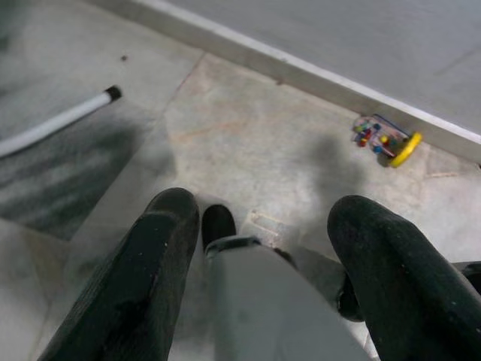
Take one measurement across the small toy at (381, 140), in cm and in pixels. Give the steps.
Actual size ≈ 7.2 cm
Edges: (374, 152), (393, 123)
Apparent size = √((393 - 374)² + (152 - 123)²) = 35 px
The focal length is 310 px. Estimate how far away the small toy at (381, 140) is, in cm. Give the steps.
Distance = focal length × actual size / apparent size = 310 × 7.2 / 35 = 63.8 cm
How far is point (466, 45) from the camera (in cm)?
43.0
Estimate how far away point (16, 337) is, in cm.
59.0
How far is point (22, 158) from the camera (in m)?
0.630
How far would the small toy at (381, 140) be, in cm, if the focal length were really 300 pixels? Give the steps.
Distance = focal length × actual size / apparent size = 300 × 7.2 / 35 = 61.7 cm
